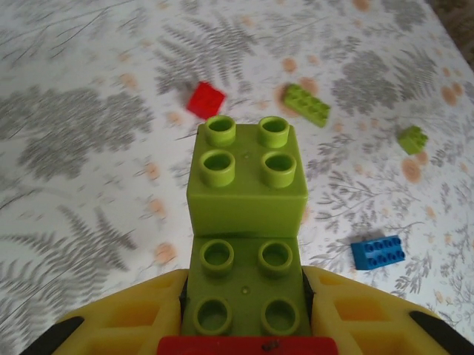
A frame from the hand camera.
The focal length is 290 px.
Judging from the image, how far is the lime brick located at (297, 97) from the blue brick located at (378, 253)?
Answer:
8 in
The blue brick located at (378, 253) less wide than 2 in? Answer yes or no.
Answer:
Yes
Okay, the blue brick located at (378, 253) versus the green brick located at (239, 285): which one's closer to the camera?
Answer:
The green brick
